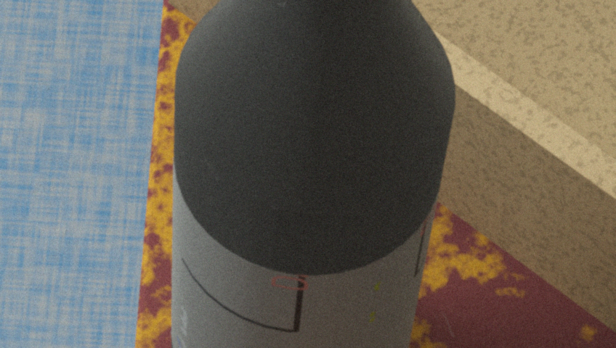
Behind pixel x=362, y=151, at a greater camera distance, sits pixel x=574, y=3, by 268 mm.
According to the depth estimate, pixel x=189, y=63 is 671 mm from the camera.
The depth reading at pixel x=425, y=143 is 665 mm.
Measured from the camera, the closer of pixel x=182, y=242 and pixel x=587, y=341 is pixel x=182, y=242.
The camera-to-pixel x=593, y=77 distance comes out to 905 mm.
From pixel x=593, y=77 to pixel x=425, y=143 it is 251 mm.
